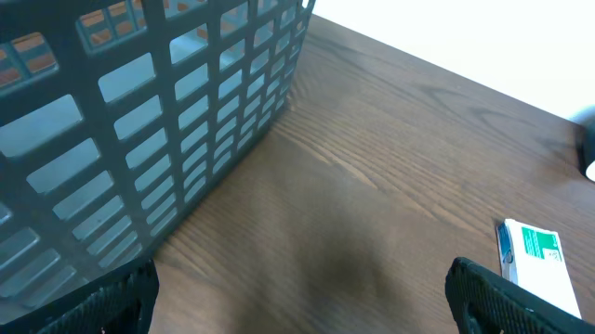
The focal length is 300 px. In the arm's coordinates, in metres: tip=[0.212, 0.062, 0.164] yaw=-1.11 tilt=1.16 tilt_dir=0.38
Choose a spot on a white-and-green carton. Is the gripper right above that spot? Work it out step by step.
White-and-green carton: at (532, 255)
Going straight down, the gripper lands: below the image
Gap right in the image ≈ 0.263 m
Gap up in the image ≈ 0.091 m
Image right, in the arm's axes = (cos(yaw), sin(yaw)) = (cos(-1.11), sin(-1.11)) = (0.445, -0.896)
Image up, in the arm's axes = (-sin(yaw), cos(yaw)) = (0.896, 0.445)
Move = gap right * image right + gap up * image up = 0.263 * (0.445, -0.896) + 0.091 * (0.896, 0.445) = (0.199, -0.195) m
Goal = tip + move = (0.212, 0.062) + (0.199, -0.195) = (0.411, -0.133) m
Distance to move = sqrt(0.199^2 + (-0.195)^2) = 0.279 m
Lined up (within 0.02 m)? 0.279 >= 0.02, so no
